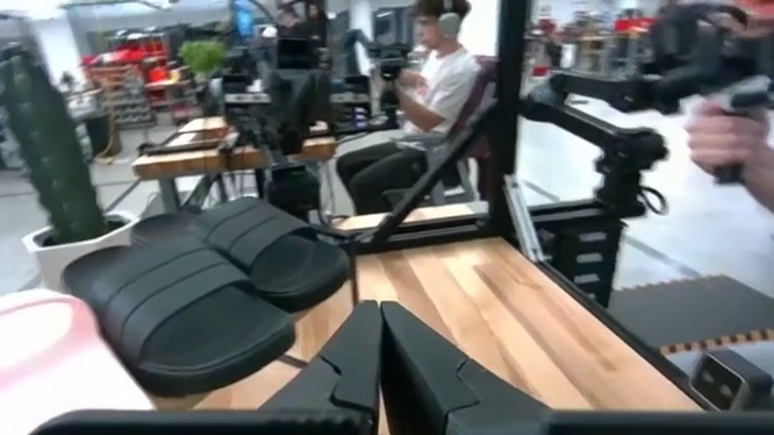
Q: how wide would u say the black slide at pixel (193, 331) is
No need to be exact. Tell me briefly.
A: Maybe 0.09 meters.
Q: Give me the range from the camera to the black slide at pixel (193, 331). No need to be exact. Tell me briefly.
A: About 0.28 meters from the camera.
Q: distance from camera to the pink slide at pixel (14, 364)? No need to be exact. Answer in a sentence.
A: The depth is 0.26 meters.
